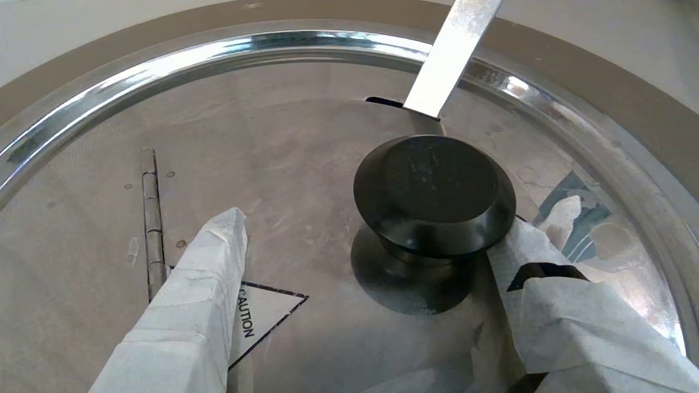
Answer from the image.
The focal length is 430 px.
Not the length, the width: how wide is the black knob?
0.042m
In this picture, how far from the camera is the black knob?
0.110m
